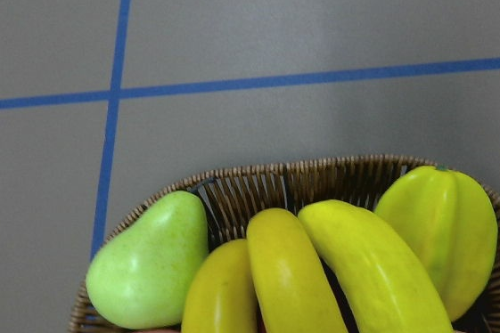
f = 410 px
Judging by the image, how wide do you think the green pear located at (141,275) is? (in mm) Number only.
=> 55
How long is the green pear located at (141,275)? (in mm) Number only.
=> 88
